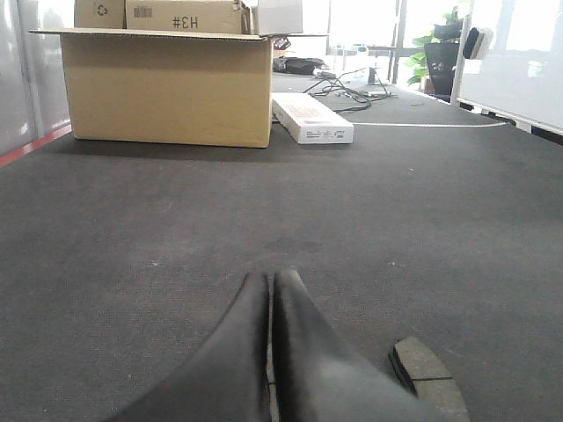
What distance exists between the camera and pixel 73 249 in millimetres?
532

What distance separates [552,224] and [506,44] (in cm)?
101.2

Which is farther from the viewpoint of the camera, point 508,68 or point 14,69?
point 508,68

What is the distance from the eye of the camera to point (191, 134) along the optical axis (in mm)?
1000

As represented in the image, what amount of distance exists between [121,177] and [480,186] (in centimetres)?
65.4

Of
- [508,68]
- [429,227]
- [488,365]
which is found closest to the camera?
[488,365]

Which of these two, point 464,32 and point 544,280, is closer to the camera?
point 544,280

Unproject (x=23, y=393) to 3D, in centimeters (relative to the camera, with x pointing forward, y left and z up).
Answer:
(32.6, 18.3, -15.0)

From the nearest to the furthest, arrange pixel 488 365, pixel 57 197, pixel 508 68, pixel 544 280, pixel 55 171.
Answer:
1. pixel 488 365
2. pixel 544 280
3. pixel 57 197
4. pixel 55 171
5. pixel 508 68

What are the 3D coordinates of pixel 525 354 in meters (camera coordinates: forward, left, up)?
(0.375, -0.220, -0.140)

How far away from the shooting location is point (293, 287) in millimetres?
108

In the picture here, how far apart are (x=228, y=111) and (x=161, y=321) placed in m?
0.65

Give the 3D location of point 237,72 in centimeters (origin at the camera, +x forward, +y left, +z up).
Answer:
(94.5, 6.9, 26.0)

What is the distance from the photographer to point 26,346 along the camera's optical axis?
37.1cm

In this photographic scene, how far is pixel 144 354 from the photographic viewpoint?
36.3 centimetres

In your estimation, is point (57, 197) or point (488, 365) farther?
point (57, 197)

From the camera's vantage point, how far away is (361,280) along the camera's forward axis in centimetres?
47.9

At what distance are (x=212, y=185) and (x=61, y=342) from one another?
41.7 cm

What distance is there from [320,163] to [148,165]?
35.2 centimetres

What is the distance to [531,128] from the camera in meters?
1.31

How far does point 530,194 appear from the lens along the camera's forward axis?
76.2 centimetres

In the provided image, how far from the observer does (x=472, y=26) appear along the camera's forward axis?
163.2cm

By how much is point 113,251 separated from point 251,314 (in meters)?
0.47
